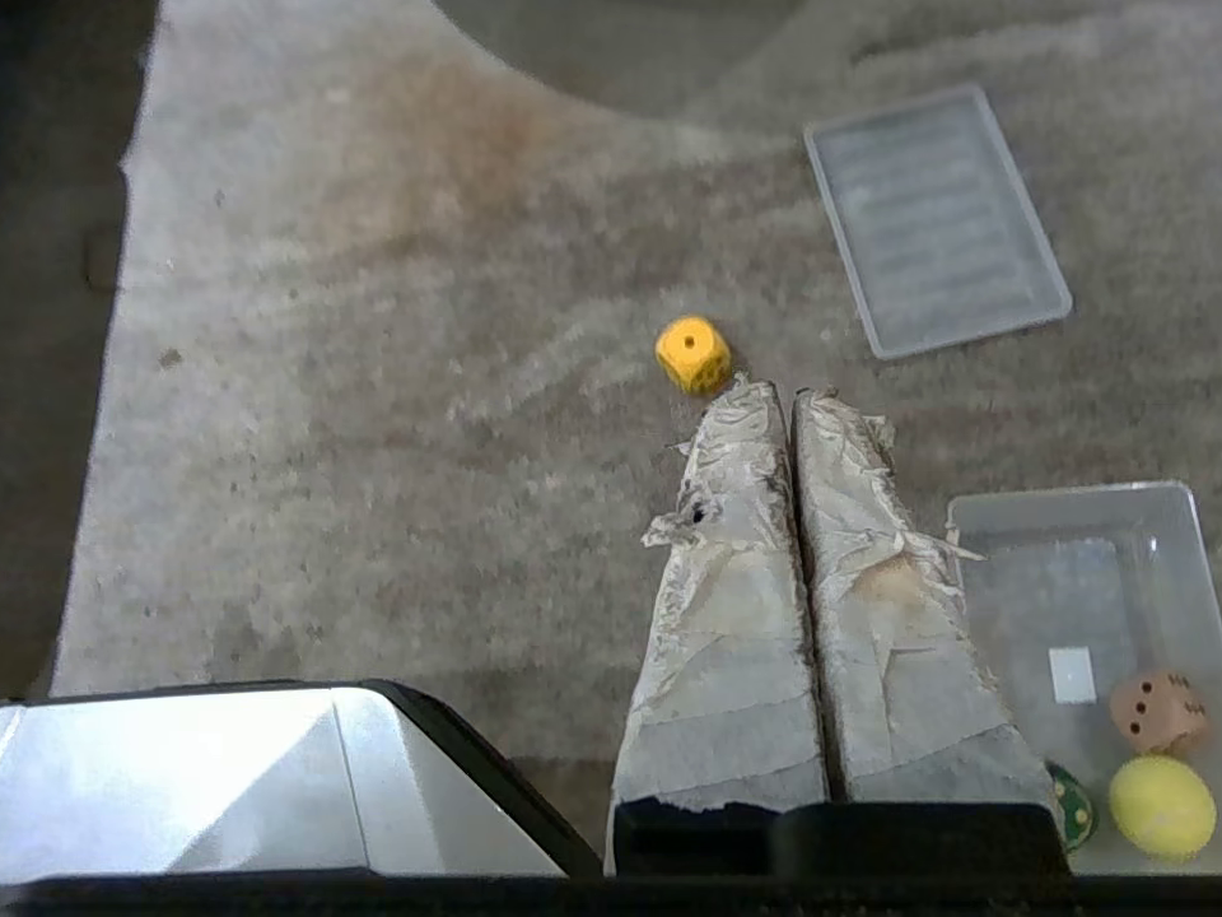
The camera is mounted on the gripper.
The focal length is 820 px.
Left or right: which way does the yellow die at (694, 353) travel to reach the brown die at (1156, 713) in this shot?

right

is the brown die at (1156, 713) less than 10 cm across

yes

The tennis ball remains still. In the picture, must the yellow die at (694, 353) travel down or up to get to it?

down

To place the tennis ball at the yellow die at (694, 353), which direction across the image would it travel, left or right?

left

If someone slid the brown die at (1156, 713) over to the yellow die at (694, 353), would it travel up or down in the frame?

up

